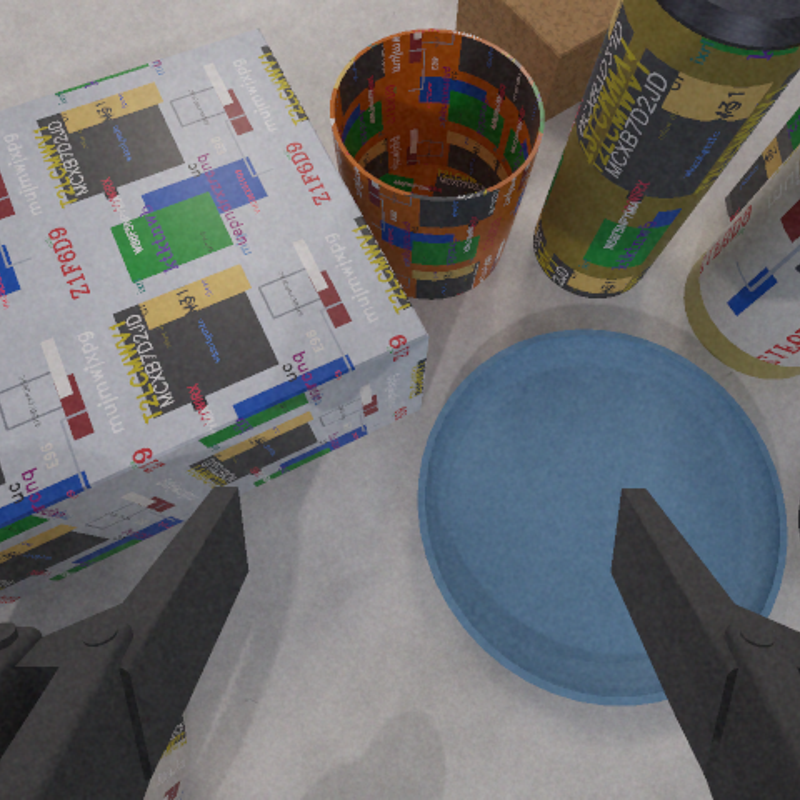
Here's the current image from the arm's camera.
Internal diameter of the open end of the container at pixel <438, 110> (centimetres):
7.0cm
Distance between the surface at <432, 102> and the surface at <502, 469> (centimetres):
15.2cm
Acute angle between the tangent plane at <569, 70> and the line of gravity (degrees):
0 degrees
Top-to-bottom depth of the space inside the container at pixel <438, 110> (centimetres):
6.8cm
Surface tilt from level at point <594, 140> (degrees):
90 degrees
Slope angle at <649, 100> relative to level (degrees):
90 degrees
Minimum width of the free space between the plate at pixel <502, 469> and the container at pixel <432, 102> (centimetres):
3.4cm
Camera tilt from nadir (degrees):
18 degrees
